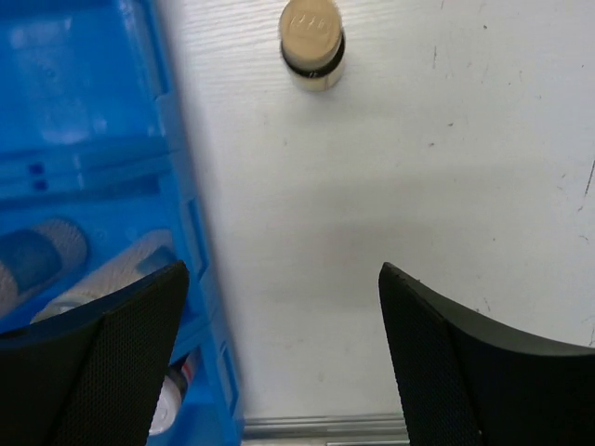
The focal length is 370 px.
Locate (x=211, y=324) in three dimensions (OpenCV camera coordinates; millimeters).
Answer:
(-78, 87, 329)

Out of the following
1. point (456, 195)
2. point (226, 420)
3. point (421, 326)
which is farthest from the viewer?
point (226, 420)

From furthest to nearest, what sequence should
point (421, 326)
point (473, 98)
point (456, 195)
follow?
point (456, 195), point (473, 98), point (421, 326)

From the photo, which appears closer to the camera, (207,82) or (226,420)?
(207,82)

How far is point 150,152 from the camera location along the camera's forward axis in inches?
10.46

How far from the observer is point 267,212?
34.7 cm

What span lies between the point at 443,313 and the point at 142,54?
269mm

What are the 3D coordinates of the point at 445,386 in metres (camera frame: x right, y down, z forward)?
(0.033, 0.036, 0.081)

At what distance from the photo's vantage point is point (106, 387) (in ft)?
0.285

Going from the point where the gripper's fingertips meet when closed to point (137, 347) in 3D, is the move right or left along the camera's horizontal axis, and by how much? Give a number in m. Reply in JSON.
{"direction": "left", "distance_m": 0.039}

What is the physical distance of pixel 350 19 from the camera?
0.290 m

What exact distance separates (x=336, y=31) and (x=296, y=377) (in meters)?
0.355

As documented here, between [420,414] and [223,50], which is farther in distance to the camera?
[223,50]

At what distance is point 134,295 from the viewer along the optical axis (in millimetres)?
103

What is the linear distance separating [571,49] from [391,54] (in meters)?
0.141

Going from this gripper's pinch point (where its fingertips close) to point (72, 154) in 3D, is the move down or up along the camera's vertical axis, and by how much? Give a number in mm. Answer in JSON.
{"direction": "up", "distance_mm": 63}

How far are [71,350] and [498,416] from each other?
0.269ft

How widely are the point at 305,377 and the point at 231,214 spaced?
0.203 m

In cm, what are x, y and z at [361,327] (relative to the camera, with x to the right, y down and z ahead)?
(6.6, 10.4, 38.1)

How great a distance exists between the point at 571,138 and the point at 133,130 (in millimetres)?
383

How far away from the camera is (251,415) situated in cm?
43.0

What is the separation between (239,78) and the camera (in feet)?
1.015

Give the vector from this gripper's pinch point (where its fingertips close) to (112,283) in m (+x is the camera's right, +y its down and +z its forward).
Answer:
(-0.124, 0.022, 0.103)

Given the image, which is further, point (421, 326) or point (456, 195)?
point (456, 195)

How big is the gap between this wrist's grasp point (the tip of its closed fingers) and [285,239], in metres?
0.205

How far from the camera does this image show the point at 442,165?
32.2 cm

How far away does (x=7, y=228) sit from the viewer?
0.365 metres
